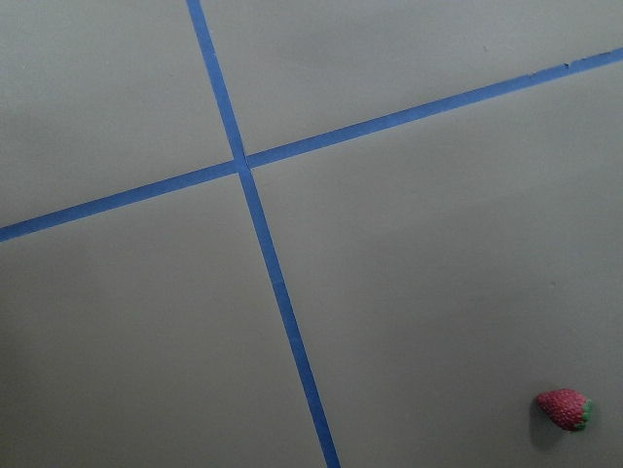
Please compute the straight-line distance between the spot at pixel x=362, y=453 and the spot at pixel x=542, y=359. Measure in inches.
Roughly 6.3 inches.
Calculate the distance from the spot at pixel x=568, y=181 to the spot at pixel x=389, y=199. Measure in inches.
Roughly 5.6 inches.
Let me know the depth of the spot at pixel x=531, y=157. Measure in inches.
Roughly 13.9 inches.
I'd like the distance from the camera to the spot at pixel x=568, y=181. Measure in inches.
Roughly 14.0 inches.
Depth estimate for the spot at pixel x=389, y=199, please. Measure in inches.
Roughly 13.8 inches.
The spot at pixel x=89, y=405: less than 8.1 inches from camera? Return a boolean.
False
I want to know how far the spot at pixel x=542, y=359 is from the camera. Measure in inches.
Roughly 14.1 inches.
